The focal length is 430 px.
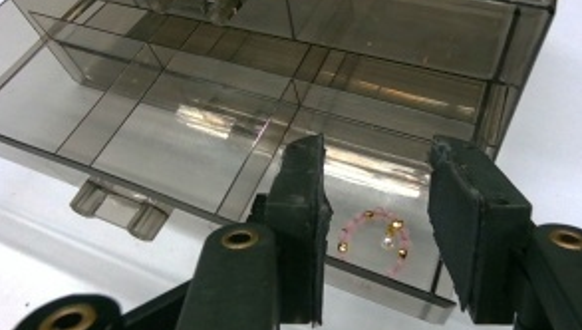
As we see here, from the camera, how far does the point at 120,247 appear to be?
203 millimetres

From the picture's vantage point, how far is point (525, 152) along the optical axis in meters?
0.20

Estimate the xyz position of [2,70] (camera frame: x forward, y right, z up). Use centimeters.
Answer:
(21.5, -13.3, 4.5)

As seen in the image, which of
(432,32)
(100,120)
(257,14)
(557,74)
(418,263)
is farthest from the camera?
(100,120)

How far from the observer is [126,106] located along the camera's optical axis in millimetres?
251

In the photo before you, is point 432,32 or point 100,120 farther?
point 100,120

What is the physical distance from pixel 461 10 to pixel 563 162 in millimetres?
117

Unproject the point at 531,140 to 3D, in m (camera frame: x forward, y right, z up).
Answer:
(0.199, 0.118, 0.012)

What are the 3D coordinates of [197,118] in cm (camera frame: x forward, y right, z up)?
(23.8, -4.9, 2.5)

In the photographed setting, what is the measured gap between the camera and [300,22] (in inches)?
5.81

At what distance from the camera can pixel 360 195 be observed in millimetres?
196

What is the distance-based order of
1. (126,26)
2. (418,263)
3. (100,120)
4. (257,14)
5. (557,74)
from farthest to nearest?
(100,120), (557,74), (126,26), (418,263), (257,14)

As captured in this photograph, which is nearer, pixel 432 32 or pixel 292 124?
pixel 432 32

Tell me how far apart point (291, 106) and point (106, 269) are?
106 mm

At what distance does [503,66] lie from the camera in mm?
125

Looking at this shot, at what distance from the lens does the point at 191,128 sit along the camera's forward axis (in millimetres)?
235

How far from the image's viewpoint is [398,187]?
0.19 meters

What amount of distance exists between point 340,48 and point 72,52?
15.6 centimetres

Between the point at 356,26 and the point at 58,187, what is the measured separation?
0.17m

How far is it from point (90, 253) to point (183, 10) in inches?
4.52

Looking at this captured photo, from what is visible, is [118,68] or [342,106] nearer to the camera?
[342,106]

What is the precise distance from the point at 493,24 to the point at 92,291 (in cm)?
18.5

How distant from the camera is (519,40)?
0.11 m
